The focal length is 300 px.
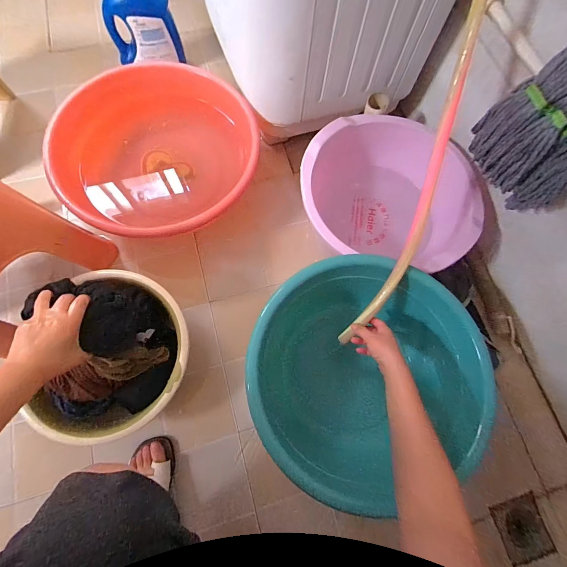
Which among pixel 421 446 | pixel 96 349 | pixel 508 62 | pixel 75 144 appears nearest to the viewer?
pixel 421 446

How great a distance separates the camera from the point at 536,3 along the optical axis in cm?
50.3

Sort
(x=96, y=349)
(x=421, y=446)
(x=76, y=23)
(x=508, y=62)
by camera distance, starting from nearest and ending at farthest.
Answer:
(x=421, y=446)
(x=96, y=349)
(x=508, y=62)
(x=76, y=23)

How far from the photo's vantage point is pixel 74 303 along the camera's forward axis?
0.46 meters

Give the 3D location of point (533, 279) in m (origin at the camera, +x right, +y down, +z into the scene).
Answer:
(0.578, -0.010, 0.688)

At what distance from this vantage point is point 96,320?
52.3cm

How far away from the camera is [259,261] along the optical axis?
2.737ft

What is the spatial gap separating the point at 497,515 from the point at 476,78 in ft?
3.06

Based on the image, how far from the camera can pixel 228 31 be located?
669mm

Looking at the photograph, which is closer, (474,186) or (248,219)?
(474,186)

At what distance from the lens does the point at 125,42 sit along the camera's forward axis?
841 millimetres

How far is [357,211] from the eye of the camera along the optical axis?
799mm

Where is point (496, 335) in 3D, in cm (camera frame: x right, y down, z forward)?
(52.4, 12.9, 73.1)

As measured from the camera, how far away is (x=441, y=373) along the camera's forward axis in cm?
62.2

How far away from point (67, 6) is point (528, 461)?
6.114ft

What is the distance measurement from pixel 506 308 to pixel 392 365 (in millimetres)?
423

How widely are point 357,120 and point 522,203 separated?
0.37 m

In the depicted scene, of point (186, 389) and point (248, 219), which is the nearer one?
point (186, 389)

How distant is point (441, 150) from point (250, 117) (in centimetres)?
41.1

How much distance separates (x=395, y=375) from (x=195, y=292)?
531mm

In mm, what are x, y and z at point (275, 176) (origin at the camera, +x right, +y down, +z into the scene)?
(-22, -310, 862)

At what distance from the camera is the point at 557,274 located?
62.6cm

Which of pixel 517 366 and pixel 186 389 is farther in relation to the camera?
pixel 517 366
